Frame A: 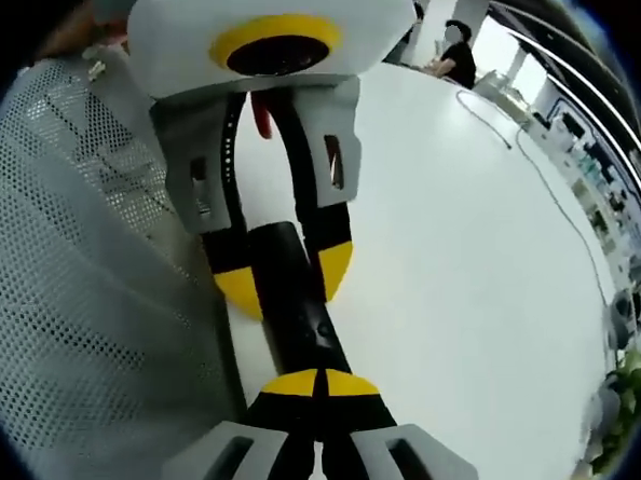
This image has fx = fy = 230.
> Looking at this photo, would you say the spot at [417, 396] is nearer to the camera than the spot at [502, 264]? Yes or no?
yes
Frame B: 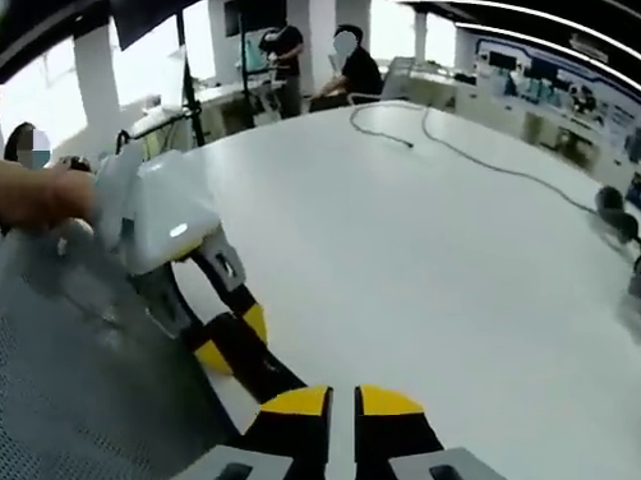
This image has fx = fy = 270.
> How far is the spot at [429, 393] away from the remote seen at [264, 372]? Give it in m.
0.152 metres
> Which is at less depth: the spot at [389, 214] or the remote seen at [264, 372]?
the remote seen at [264, 372]
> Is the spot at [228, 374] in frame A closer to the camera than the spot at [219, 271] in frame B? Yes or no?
yes
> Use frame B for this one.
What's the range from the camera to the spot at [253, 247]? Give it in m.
0.372 metres
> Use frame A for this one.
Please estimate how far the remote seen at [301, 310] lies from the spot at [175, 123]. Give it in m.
0.126 metres
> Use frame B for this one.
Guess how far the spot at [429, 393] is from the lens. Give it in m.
0.201 metres
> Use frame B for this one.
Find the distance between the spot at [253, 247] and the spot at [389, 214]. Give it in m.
0.215 metres
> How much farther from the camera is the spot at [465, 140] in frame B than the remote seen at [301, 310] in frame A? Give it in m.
0.569 metres
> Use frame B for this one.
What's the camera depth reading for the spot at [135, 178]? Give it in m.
0.118 metres
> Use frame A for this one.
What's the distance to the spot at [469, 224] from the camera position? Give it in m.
0.218 metres
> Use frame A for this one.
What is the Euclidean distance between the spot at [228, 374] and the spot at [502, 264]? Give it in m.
0.286 metres
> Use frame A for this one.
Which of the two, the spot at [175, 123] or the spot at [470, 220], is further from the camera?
the spot at [470, 220]
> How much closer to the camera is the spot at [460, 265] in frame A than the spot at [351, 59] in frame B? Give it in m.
1.664 metres
